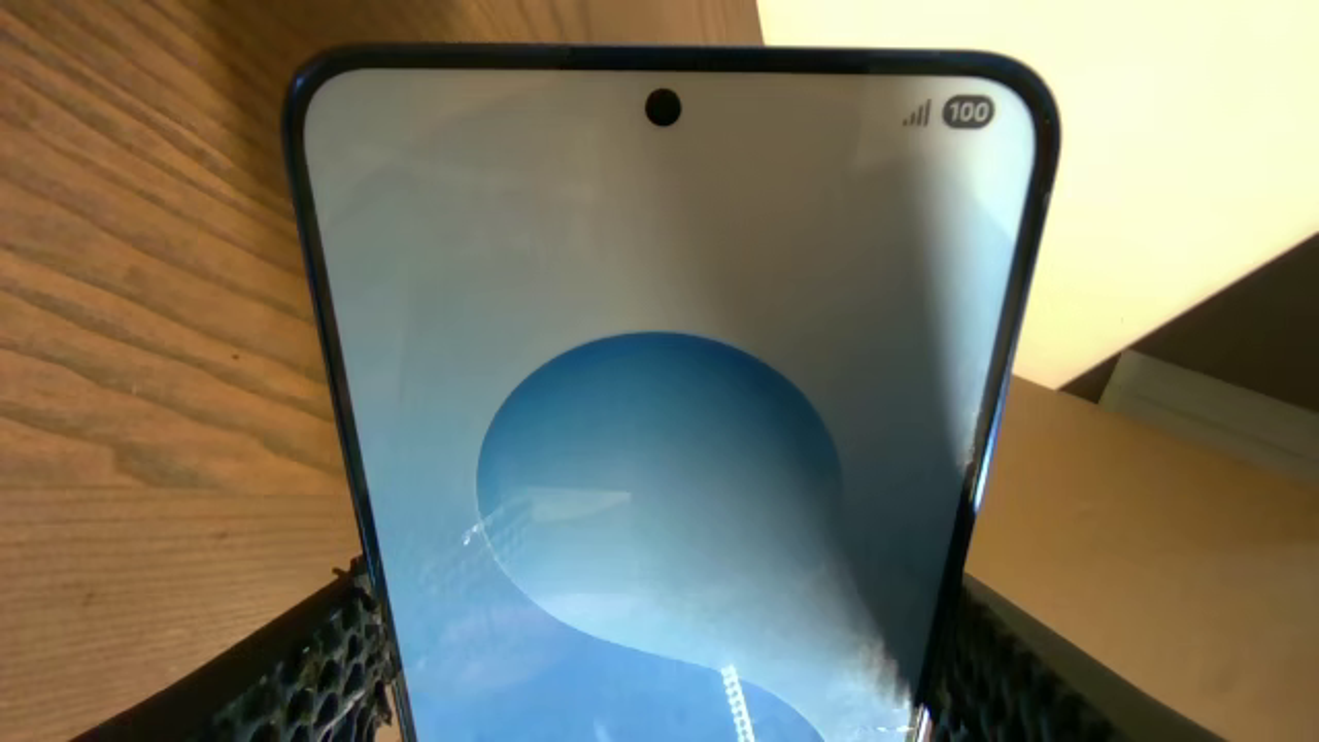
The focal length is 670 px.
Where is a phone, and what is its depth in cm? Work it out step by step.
Position in the image: (670, 254)
Edges: (331, 391), (1001, 398)
Apparent size = √((1001 − 331)² + (398 − 391)²) = 670 px
Actual size ≈ 7.5 cm
Depth = focal length × actual size ÷ apparent size = 670 × 7.5 ÷ 670 = 7.5 cm
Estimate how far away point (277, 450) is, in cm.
23.2
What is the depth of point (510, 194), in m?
0.067
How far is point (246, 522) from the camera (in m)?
0.233
